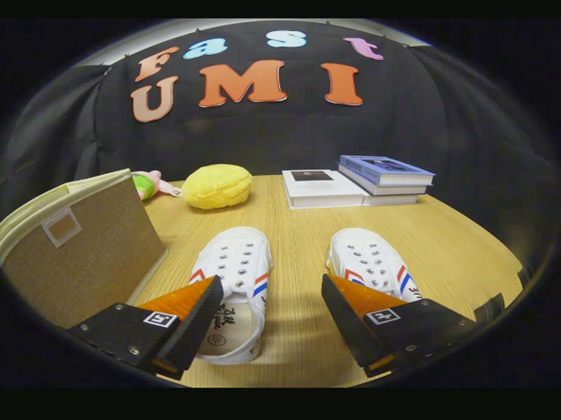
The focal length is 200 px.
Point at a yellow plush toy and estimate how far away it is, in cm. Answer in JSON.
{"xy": [217, 186], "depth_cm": 38.8}
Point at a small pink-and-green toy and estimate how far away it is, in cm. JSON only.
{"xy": [148, 184], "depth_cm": 48.6}
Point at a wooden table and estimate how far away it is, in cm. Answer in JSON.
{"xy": [296, 240], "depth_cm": 30.5}
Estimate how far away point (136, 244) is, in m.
0.202
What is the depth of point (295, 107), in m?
0.689
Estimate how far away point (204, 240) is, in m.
0.316
